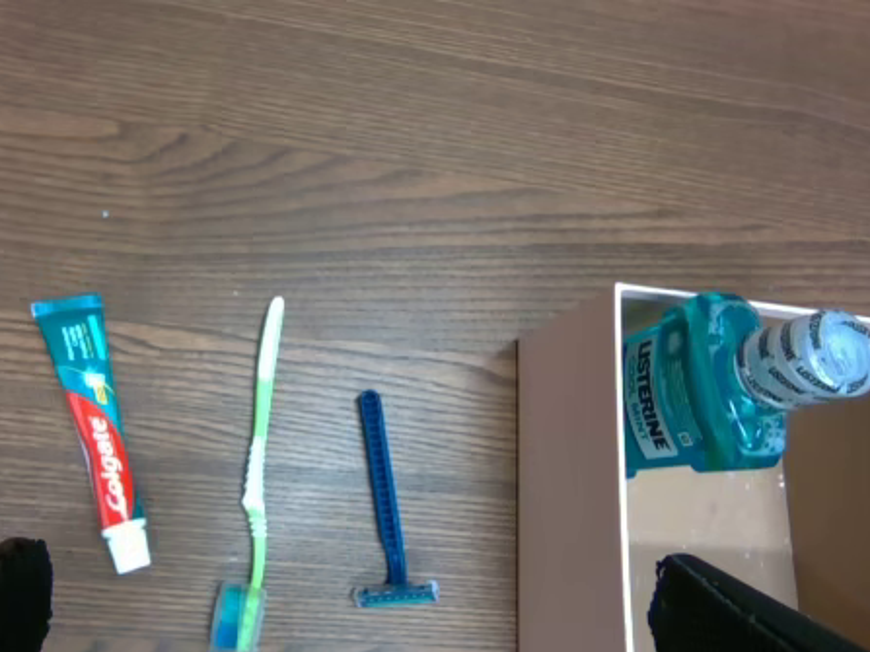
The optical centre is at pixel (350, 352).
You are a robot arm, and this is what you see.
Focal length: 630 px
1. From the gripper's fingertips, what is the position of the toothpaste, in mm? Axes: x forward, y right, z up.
(231, -145, 51)
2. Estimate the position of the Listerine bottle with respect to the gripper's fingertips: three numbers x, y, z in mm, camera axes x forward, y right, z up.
(154, 149, 26)
